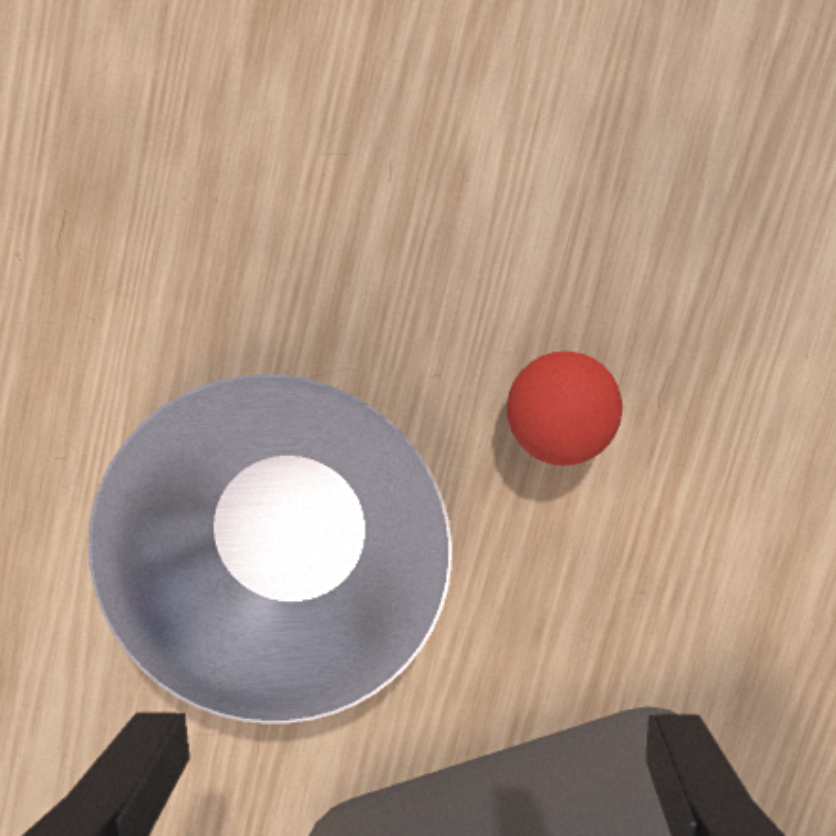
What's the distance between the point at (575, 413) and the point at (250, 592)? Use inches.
5.5 inches.

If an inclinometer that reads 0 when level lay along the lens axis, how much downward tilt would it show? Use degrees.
84°.

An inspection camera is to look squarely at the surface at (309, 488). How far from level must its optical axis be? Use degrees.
90°.

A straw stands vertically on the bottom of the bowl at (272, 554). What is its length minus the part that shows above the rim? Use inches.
1.4 inches.

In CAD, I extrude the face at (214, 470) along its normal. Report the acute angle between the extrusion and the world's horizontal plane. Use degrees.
49°.

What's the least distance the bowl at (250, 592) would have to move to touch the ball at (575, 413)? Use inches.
1.3 inches.

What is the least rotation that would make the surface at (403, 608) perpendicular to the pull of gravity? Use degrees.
49°.

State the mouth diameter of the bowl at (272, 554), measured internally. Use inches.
4.6 inches.

